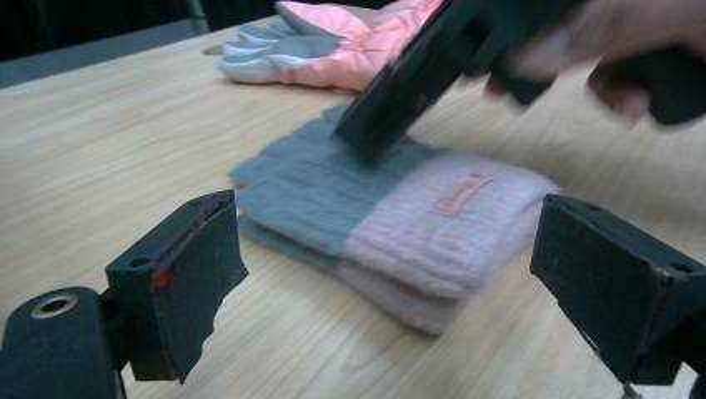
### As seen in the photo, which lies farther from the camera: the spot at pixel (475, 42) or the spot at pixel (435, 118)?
When the spot at pixel (475, 42) and the spot at pixel (435, 118) are compared by camera distance, the farther is the spot at pixel (435, 118).

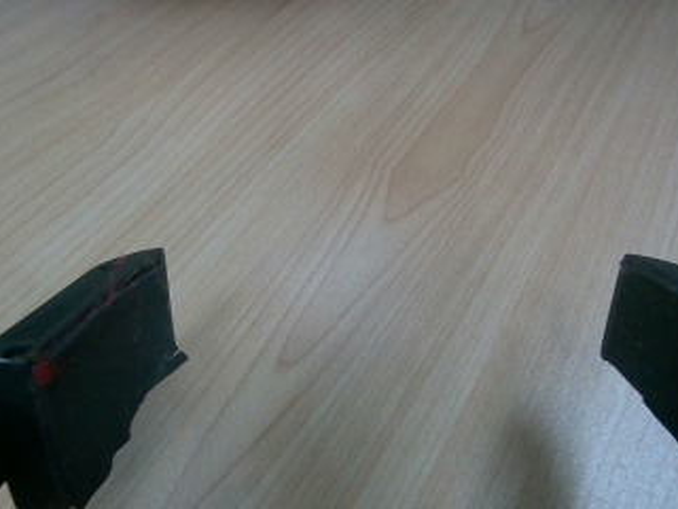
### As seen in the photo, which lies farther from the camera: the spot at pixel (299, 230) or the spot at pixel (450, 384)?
When the spot at pixel (299, 230) and the spot at pixel (450, 384) are compared by camera distance, the farther is the spot at pixel (299, 230).

